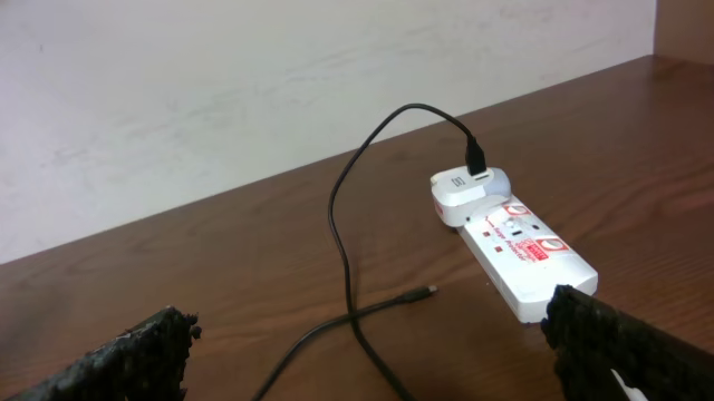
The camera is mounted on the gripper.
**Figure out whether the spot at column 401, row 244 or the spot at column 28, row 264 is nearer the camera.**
The spot at column 401, row 244

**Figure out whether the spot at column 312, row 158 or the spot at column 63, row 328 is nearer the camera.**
The spot at column 63, row 328

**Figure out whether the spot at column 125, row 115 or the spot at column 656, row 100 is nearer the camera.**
The spot at column 656, row 100

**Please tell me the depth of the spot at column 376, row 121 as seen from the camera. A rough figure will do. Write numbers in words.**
Fifty-eight centimetres

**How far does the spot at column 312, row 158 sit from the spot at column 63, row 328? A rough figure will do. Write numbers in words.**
Forty centimetres

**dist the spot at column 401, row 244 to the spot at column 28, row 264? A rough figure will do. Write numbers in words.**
Sixty-five centimetres

